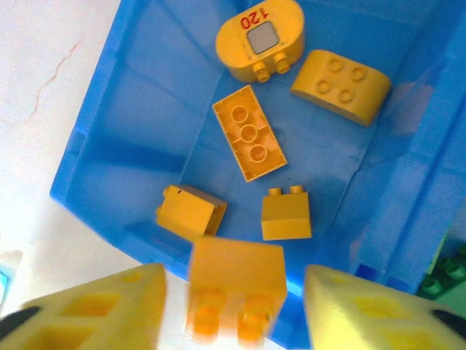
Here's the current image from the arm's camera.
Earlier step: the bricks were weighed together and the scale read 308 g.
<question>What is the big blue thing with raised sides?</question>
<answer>It is a blue plastic bin holding toy building bricks.</answer>
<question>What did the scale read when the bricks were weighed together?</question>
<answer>308 g.</answer>
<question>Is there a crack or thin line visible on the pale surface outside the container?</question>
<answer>Yes, there is.</answer>
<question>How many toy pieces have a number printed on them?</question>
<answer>Just one.</answer>
